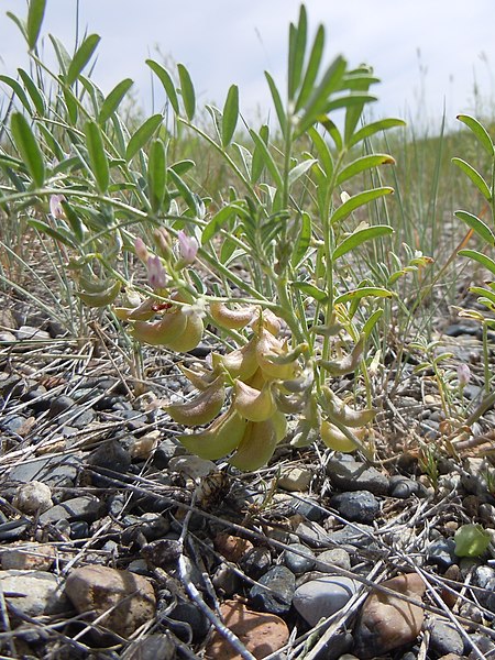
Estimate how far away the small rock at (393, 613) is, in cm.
16.6
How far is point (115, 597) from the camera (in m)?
0.158
